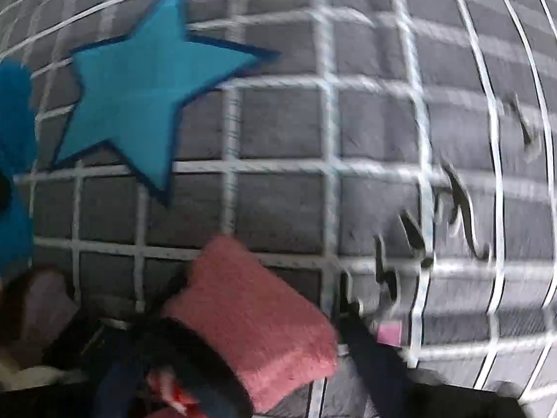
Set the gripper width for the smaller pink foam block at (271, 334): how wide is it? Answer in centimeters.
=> Around 3.3 cm across.
